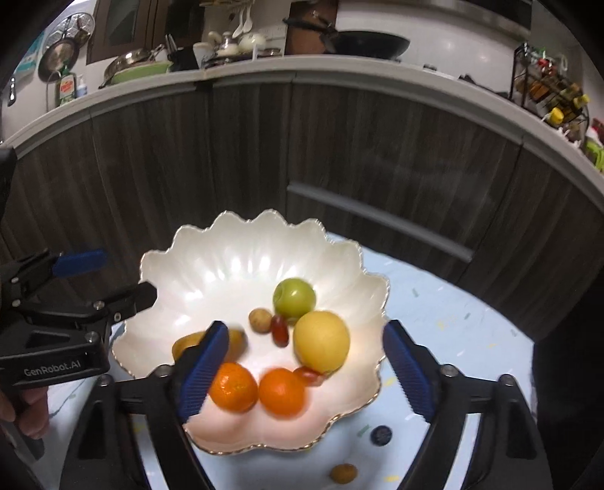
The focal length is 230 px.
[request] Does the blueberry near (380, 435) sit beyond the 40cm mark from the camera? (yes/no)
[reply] no
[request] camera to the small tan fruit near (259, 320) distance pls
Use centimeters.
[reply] 23.7cm
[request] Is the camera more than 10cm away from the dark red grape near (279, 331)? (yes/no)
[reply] yes
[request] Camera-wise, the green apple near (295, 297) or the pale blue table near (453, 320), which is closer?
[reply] the green apple
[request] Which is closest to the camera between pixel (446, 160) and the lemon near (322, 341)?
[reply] the lemon near (322, 341)
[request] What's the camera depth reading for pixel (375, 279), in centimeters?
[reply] 24.7cm
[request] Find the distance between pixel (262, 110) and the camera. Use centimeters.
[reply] 59.0cm
